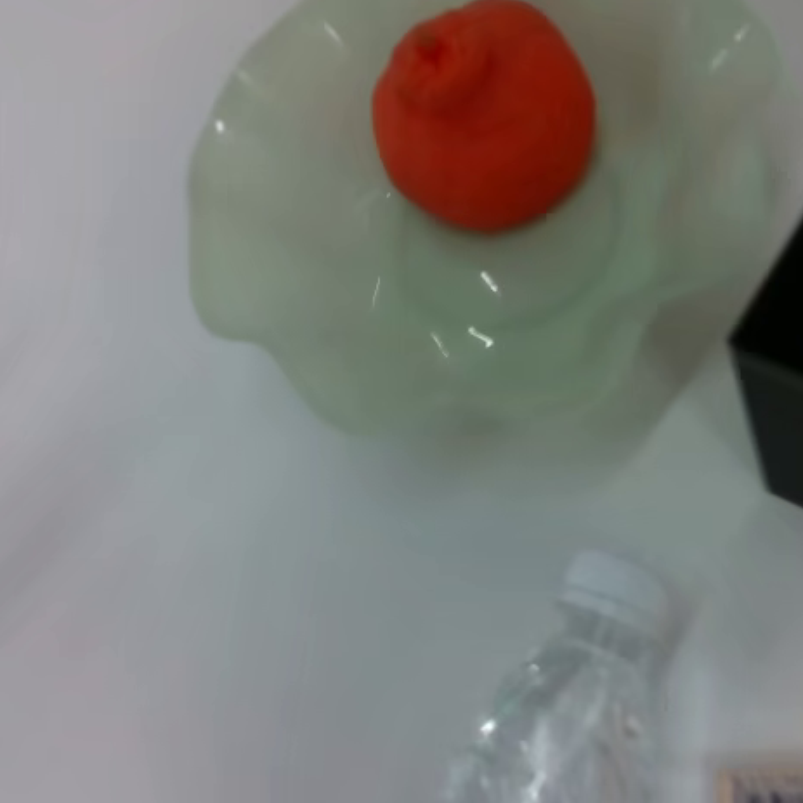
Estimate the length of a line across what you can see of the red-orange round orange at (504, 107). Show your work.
Actual span ≈ 8.0 cm
Endpoints: (385, 167), (582, 69)
Apparent span = sqrt((582 - 385)^2 + (167 - 69)^2) = 220 px
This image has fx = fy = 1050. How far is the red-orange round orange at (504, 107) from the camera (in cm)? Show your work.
Depth = focal length * actual span / apparent span = 1050 * 8.0 / 220 = 38.2 cm
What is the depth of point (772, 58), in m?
0.381
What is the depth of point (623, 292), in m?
0.378
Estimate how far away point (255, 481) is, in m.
0.393
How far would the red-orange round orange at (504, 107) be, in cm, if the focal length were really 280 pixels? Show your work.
Depth = focal length * actual span / apparent span = 280 * 8.0 / 220 = 10.2 cm
